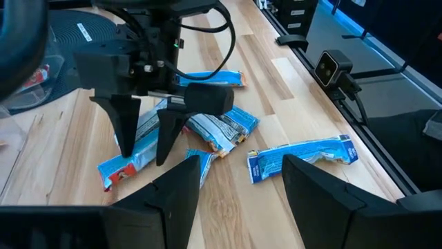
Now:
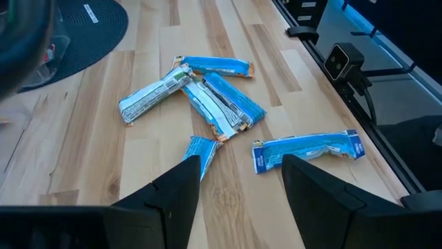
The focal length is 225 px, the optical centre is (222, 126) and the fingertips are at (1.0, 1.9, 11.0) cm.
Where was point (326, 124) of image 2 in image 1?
[319, 130]
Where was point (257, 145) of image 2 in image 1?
[252, 155]
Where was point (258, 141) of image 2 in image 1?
[252, 151]
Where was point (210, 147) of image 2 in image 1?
[205, 159]
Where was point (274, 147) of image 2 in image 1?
[269, 156]
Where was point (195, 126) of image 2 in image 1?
[190, 142]
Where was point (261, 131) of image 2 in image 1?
[255, 141]
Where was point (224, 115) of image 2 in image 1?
[220, 130]
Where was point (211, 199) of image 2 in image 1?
[209, 211]
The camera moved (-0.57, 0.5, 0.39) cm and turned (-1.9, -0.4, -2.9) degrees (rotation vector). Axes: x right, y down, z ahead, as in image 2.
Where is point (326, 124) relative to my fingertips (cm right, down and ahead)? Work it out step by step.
In image 1: (319, 130)
Lens distortion: small
Without the rotation = (319, 130) rotated by (1.9, 0.4, 2.9) degrees = (321, 127)
Shift in x = 321 - 326 = -5 px, too small to triangulate
Estimated depth ~ 31.3 cm
Right of the camera ~ 14.6 cm
Down from the camera ~ -0.4 cm
Offset = (right, down, depth) - fingertips = (14.6, -0.4, 31.3) - (1.0, 1.9, 11.0) = (13.6, -2.3, 20.3) cm
Between the fingers? no
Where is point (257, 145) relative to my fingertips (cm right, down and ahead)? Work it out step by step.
In image 1: (252, 155)
Lens distortion: small
Without the rotation = (252, 155) rotated by (1.9, 0.4, 2.9) degrees = (252, 149)
Shift in x = 252 - 257 = -5 px, too small to triangulate
Estimated depth ~ 27.6 cm
Right of the camera = (x - centre x) * depth / focal length = (257 - 222) * 27.6 / 225 = 4.3 cm
Down from the camera = (y - centre y) * depth / focal length = (145 - 126) * 27.6 / 225 = 2.3 cm
Offset = (right, down, depth) - fingertips = (4.3, 2.3, 27.6) - (1.0, 1.9, 11.0) = (3.3, 0.4, 16.6) cm
Between the fingers? no
